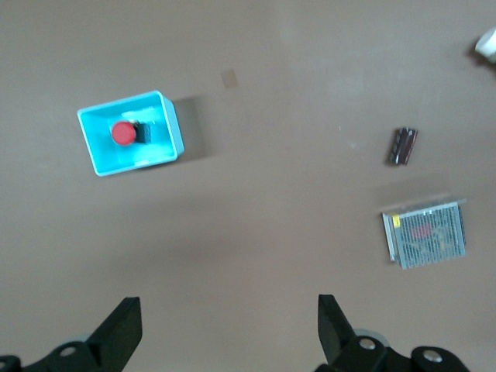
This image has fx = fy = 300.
Question: If you swept your gaze across the photo from one side edge to the other, which edge, left or right, should you start from to reach the red button at column 122, row 133 as late as possible?
Answer: Right.

Question: If this picture were projected onto a screen, which side would the cyan bin at column 173, row 132 be on for the audience in front: left or right?
Answer: Left.

Question: Which direction, left or right, in the camera's frame, would you tell someone to slide the red button at column 122, row 133 so it sits level with the gripper side to side?
Answer: Right.

Question: For a person standing where the camera is and facing the same way, which hand, right or left, is farther from the cyan bin at column 173, row 132?
Answer: Right.

